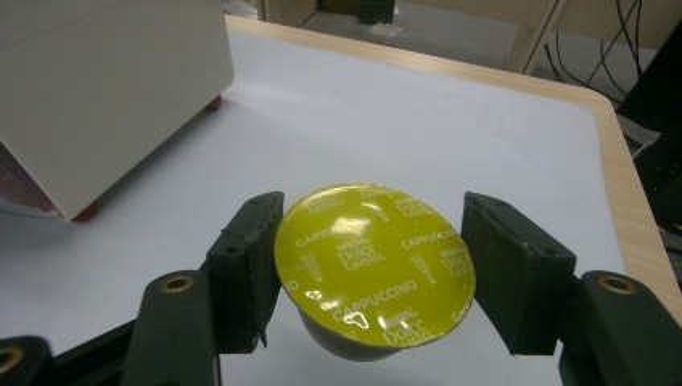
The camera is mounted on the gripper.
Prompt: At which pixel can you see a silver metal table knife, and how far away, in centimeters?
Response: I don't see a silver metal table knife.

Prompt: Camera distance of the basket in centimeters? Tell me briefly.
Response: No basket in view, so I can't say.

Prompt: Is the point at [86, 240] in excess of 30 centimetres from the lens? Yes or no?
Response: no

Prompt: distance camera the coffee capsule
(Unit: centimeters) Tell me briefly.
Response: The depth is 8.6 centimetres.

